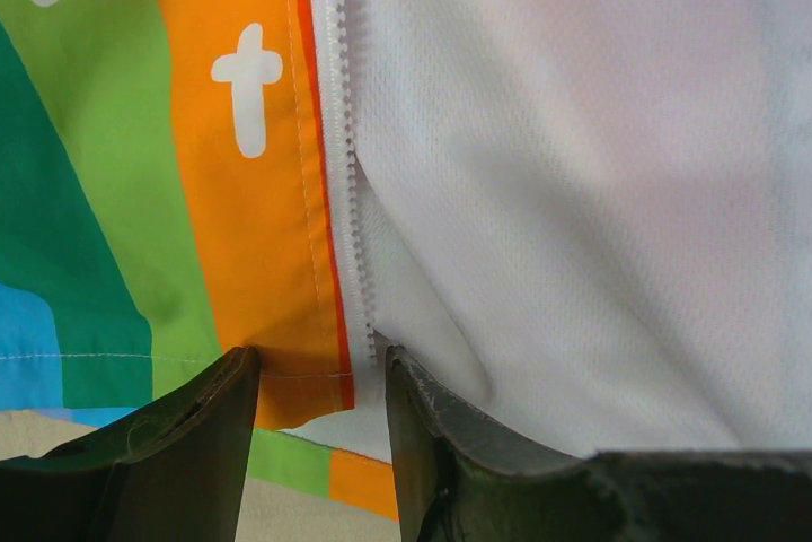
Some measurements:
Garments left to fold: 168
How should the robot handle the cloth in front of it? Grip an edge of the fabric gently and move slowly so it doesn't snag or tear.
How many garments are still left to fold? There are 168 garments left to fold.
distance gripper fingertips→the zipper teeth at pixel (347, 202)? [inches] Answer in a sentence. The gap between the jaw tips and the zipper teeth at pixel (347, 202) is about 1.9 in.
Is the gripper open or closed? It is open.
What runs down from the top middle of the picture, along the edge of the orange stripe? It is one side of a white zipper.
